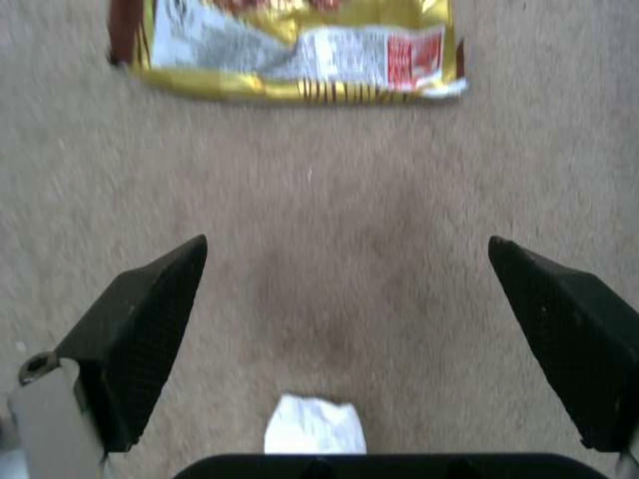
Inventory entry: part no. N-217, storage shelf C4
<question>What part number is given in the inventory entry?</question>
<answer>N-217</answer>
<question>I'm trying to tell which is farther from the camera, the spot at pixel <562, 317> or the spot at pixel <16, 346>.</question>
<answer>the spot at pixel <16, 346></answer>
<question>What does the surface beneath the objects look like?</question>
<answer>It is a brownish-grey, speckled surface that looks like carpet.</answer>
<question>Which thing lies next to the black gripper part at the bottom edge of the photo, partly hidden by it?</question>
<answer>A small white object is next to the black gripper part and partly hidden by it.</answer>
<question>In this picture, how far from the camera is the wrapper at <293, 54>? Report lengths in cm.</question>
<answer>roughly 19 centimetres</answer>
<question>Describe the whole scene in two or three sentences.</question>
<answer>A camera looks down at a brownish-grey surface, with black gripper fingers reaching in from the left and right. A shiny gold package with white and red printed areas lies at the top, cut off by the photo's edge. A small white object peeks out near the bottom.</answer>
